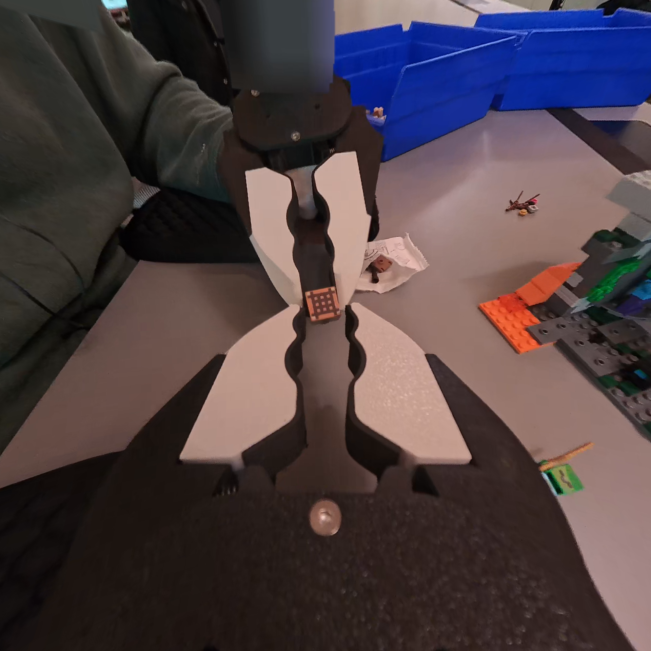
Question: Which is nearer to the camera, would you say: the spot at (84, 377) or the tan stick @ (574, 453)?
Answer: tan stick @ (574, 453)

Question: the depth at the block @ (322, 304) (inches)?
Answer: 5.4

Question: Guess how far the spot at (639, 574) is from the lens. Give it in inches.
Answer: 5.0

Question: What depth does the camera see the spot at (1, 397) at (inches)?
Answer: 6.8

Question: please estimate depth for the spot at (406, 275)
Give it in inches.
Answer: 9.1

